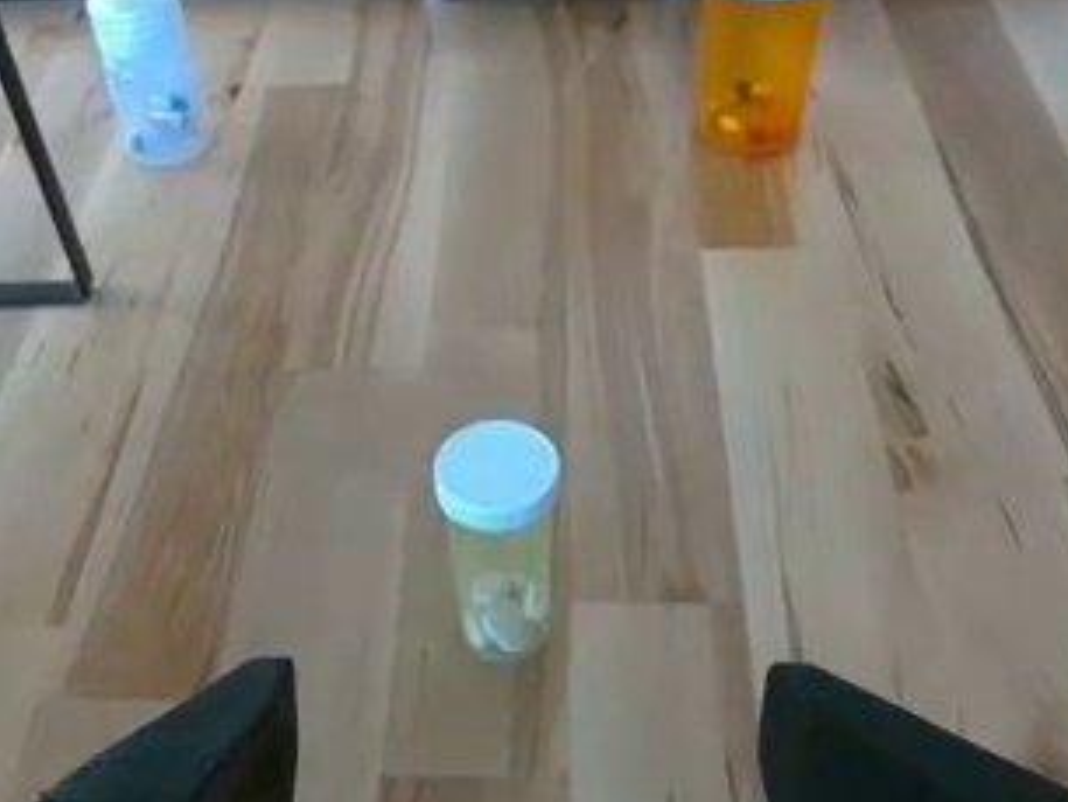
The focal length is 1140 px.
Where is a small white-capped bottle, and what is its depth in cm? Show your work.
Location: (134, 5)
Edge pixels: (105, 82), (189, 58)
Span in the image = √((189 − 105)² + (82 − 58)²) = 87 px
Real span ≈ 3.2 cm
Depth = focal length × real span ÷ span in the image = 1140 × 3.2 ÷ 87 = 41.9 cm
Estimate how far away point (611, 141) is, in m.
0.42
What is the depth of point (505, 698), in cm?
27.5
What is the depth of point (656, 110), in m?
0.43
